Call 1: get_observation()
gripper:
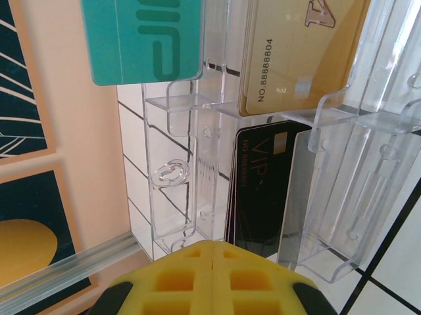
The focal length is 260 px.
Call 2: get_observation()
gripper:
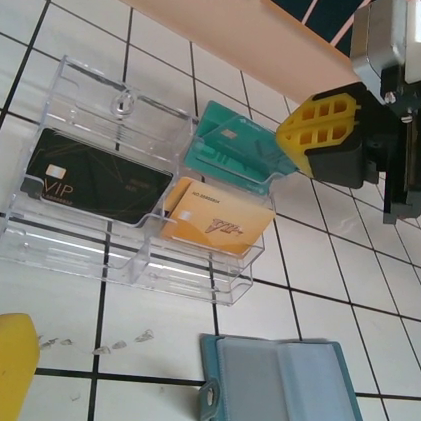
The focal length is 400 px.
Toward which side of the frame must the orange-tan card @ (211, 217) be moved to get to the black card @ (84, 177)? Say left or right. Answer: Left.
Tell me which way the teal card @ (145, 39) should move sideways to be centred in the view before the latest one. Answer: Right.
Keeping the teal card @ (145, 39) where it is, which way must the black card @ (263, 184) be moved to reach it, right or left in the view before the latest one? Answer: Left.
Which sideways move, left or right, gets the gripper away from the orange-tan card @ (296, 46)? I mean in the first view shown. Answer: Left.
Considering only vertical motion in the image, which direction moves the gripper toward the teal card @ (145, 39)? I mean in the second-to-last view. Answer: Up.
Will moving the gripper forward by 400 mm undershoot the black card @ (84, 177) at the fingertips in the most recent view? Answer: No.
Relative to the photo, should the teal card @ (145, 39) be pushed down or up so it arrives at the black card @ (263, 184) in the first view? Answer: Down.
